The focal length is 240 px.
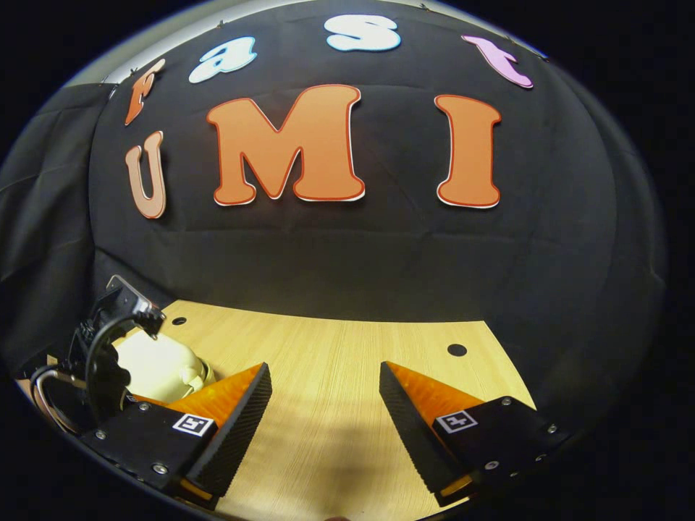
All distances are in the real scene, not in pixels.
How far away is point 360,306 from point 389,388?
489 mm

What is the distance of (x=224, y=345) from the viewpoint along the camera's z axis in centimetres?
51.3

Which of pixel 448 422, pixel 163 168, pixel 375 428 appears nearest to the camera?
pixel 448 422

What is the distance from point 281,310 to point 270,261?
0.183 m

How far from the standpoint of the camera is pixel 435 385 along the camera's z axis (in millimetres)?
110

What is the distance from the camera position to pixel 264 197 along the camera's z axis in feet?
1.615

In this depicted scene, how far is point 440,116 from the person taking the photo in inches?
14.79

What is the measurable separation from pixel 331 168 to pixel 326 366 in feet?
1.598

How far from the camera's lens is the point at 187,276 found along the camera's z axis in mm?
628

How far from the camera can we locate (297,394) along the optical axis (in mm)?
384

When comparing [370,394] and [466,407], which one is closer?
[466,407]

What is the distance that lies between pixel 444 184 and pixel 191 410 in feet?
1.771

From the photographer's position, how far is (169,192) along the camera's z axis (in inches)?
19.47

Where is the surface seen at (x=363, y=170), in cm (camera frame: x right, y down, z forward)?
(3.8, -21.1, 44.9)

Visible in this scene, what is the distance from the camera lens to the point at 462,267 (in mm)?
528

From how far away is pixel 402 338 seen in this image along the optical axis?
1.858 feet

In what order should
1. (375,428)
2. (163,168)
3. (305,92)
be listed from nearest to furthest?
1. (375,428)
2. (305,92)
3. (163,168)

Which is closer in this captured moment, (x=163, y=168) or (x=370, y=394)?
(x=370, y=394)

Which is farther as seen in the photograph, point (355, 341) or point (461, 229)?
point (355, 341)

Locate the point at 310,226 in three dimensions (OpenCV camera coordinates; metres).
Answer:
(-0.083, -0.089, 0.517)

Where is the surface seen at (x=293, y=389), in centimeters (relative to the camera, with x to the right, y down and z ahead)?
(-10.1, 29.8, 39.6)

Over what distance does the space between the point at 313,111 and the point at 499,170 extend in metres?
0.438

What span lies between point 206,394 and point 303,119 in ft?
1.737
